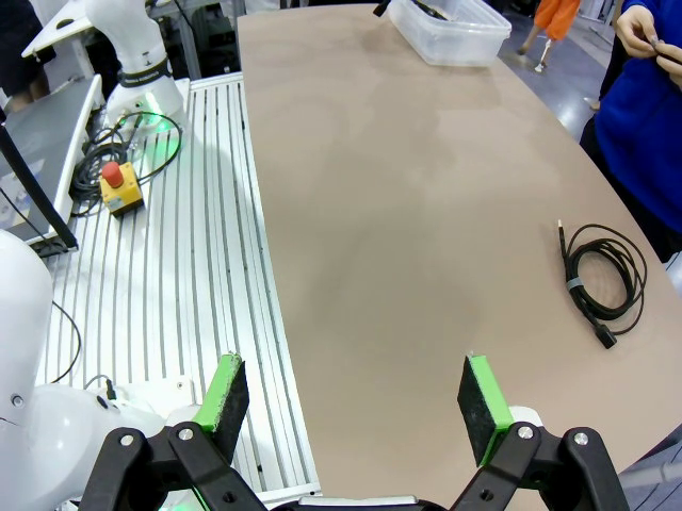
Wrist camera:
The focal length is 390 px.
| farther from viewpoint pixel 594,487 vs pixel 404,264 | pixel 404,264 |
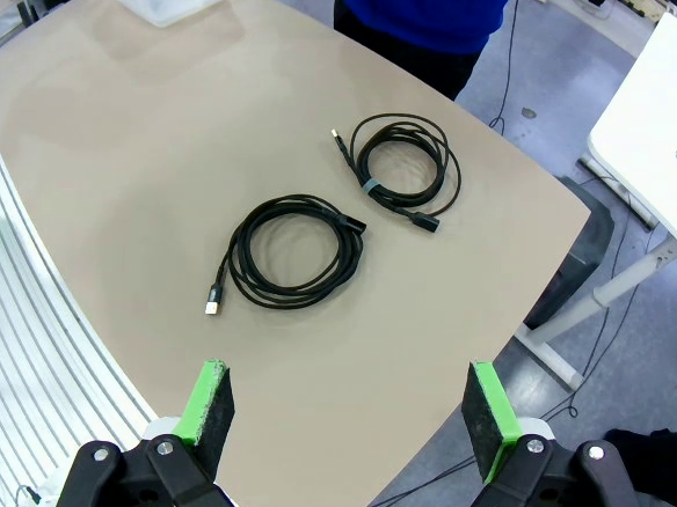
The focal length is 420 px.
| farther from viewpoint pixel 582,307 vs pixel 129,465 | pixel 582,307 |
